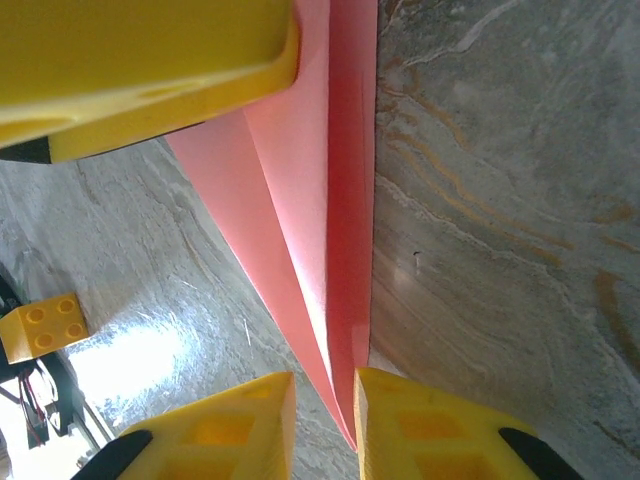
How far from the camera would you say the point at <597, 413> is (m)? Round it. 0.07 meters.
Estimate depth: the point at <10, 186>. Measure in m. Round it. 0.30 meters.
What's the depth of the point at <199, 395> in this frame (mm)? 173 millimeters.
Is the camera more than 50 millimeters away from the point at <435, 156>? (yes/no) Yes.
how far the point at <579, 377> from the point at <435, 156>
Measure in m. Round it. 0.05 meters.
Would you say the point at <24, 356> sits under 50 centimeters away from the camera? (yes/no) Yes.
